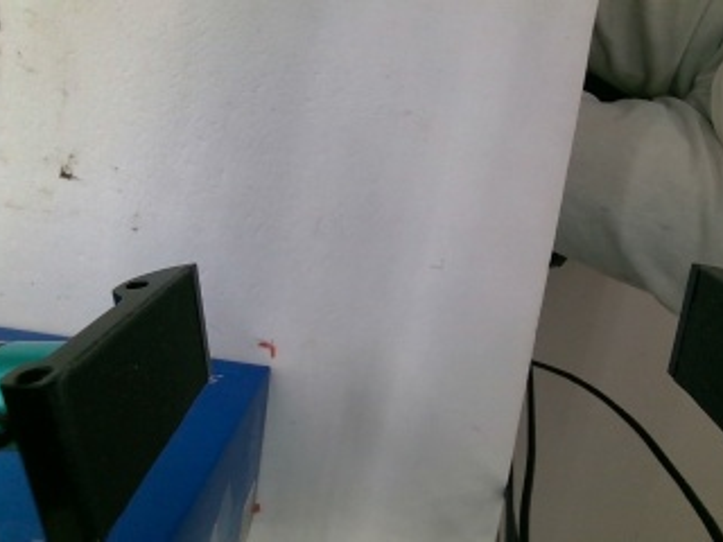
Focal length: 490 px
Input: The point at (288, 159) — depth?
Output: About 25.5 centimetres
Input: Let me know the depth of the point at (134, 71).
Output: About 25.0 centimetres
Input: Where along the depth axis is the point at (554, 457), counting from the camera?
Output: About 91.6 centimetres
Input: is the point at (125, 475) more distant from the lens than the point at (159, 211)
True or false?
Output: False
Input: Using depth, how far is the point at (294, 57) from the point at (554, 457)?
Output: About 91.0 centimetres
Input: What's the depth to the point at (622, 500)?
Output: About 93.7 centimetres
